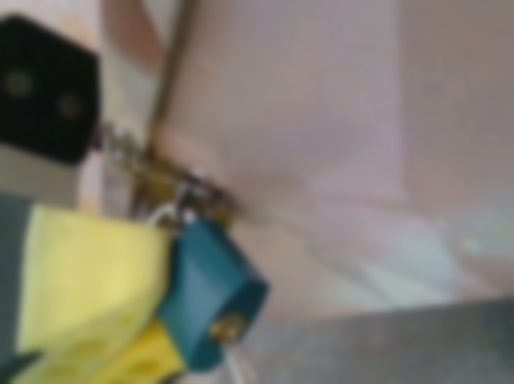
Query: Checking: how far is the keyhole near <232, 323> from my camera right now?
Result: I'd say 11.1 centimetres.
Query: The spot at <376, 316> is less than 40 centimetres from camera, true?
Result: Yes
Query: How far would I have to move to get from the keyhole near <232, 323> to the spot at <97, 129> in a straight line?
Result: Approximately 11.4 centimetres.
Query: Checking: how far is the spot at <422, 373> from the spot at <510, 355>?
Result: They're about 5.5 centimetres apart.
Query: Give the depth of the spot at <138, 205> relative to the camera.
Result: Close to 14.9 centimetres.
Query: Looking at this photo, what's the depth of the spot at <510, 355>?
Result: 17.8 centimetres, roughly.
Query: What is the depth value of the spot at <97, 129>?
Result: The depth is 19.9 centimetres.
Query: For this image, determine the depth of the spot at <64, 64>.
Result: Estimated at 18.7 centimetres.
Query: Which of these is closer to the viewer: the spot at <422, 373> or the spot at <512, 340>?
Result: Pretty sure it's the spot at <512, 340>.
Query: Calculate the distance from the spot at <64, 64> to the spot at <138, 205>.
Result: It comes to 6.8 centimetres.
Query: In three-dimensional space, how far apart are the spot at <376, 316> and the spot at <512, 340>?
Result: 10.8 centimetres or so.
